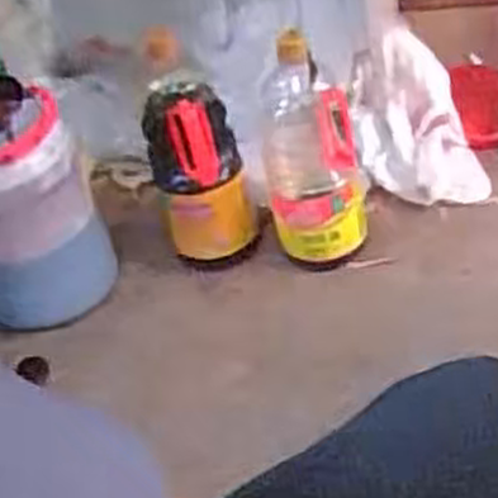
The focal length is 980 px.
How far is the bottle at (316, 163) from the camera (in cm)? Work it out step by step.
Opposite edges: (294, 29), (327, 267)
Real span ≈ 28.0 cm
Apparent span = √((327 - 294)² + (267 - 29)²) = 240 px
Depth = focal length · real span / apparent span = 980 · 28.0 / 240 = 114.3 cm
